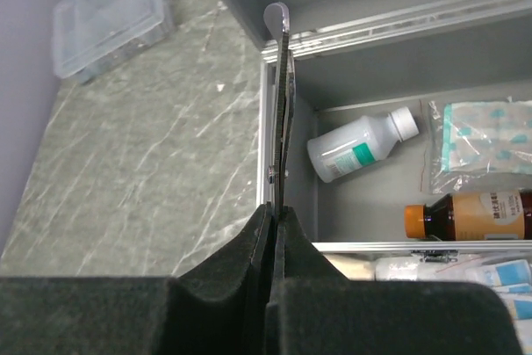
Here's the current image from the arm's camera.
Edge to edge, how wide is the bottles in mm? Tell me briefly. Probably around 42 millimetres.
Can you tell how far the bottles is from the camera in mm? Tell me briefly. Roughly 348 millimetres.
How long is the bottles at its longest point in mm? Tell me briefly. Somewhere around 102 millimetres.
